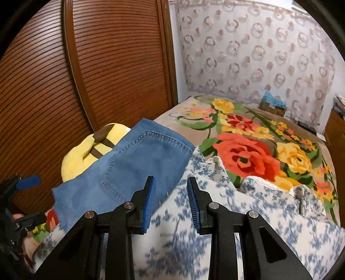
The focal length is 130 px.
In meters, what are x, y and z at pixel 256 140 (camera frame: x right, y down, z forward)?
(0.505, -0.047, 0.675)

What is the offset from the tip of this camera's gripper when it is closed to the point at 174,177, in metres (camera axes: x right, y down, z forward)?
(0.005, 0.007, 0.070)

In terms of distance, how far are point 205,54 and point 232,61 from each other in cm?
37.4

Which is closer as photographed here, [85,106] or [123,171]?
[123,171]

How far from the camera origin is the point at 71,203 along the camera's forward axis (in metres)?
0.149

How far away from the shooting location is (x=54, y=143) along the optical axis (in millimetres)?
424

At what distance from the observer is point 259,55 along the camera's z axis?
3.526 ft

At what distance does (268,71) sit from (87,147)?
1904 mm

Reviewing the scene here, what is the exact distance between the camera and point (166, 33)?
0.732 metres

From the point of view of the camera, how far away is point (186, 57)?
5.213 feet

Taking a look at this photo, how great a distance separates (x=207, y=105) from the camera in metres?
1.006

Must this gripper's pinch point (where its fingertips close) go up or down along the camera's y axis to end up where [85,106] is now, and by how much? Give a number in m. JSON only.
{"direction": "up", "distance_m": 0.225}

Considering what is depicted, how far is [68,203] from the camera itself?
0.149 meters

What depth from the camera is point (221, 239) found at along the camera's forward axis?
4.9 centimetres

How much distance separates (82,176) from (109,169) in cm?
4.8

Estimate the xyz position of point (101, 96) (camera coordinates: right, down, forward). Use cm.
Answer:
(-33.2, -25.1, 56.8)

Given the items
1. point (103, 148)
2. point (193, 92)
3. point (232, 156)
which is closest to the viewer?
point (103, 148)

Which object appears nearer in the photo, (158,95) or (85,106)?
(85,106)

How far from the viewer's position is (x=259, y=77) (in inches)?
49.33

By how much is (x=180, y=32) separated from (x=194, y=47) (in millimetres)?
317

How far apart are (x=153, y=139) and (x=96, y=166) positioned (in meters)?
0.106

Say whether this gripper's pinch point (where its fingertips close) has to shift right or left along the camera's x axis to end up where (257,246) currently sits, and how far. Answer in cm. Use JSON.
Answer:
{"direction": "right", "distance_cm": 4.1}

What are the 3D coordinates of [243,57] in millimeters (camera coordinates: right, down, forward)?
(906, -1120, 1200)

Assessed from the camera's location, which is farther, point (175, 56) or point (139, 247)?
point (175, 56)

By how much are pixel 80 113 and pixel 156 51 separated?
2.083ft

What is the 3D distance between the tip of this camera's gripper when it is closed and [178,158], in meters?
0.082

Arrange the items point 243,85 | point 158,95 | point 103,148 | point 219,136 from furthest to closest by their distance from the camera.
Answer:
point 243,85 > point 158,95 > point 219,136 > point 103,148
